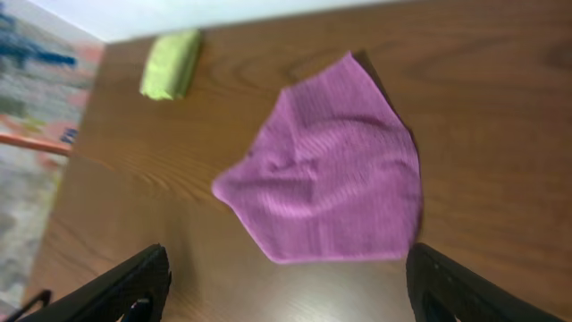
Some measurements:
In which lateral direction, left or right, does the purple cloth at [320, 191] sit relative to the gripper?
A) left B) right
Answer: B
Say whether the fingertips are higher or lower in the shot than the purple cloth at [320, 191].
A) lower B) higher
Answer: A
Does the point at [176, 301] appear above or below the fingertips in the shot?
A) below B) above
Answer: A
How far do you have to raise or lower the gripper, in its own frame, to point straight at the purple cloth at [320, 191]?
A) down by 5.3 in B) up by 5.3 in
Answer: A
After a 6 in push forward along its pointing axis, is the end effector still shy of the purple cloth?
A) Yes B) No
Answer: A
